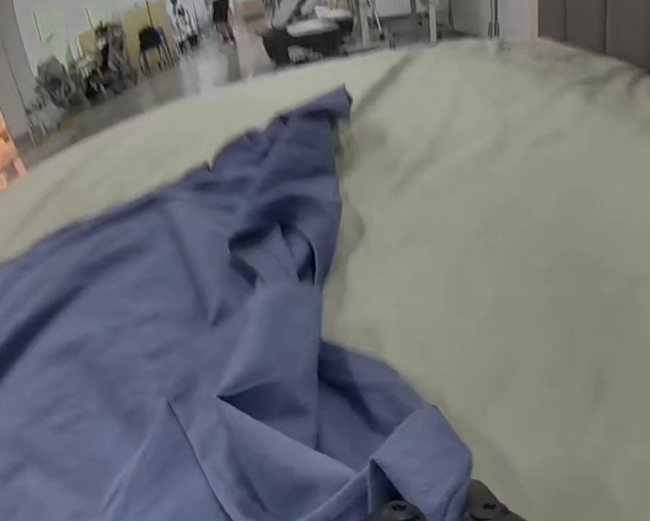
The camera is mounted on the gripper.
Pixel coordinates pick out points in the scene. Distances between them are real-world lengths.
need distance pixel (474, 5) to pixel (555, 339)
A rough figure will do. 395cm
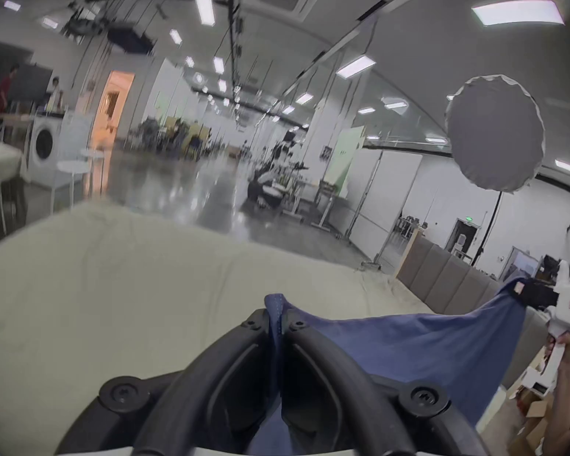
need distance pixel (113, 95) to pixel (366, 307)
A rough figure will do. 801cm
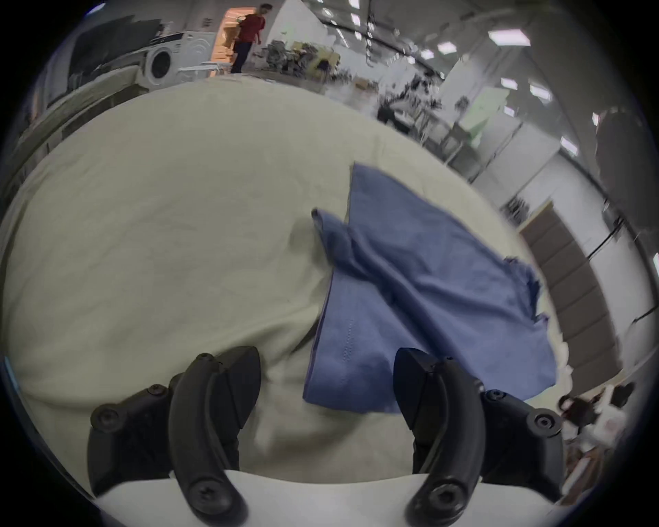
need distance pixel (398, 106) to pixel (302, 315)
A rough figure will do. 415cm
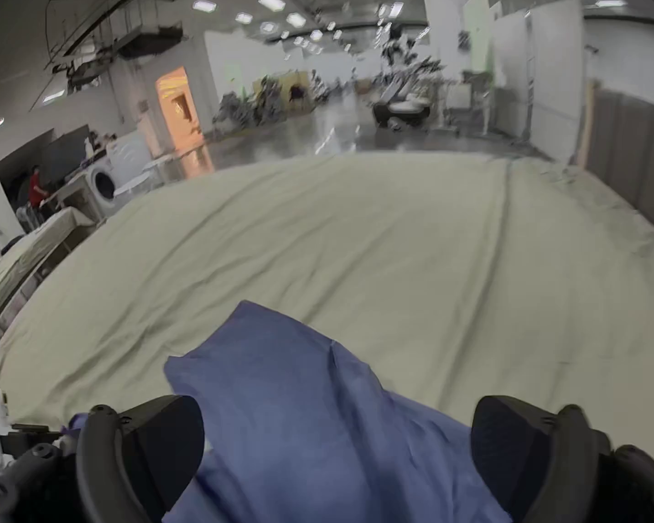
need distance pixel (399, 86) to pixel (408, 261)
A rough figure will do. 381cm
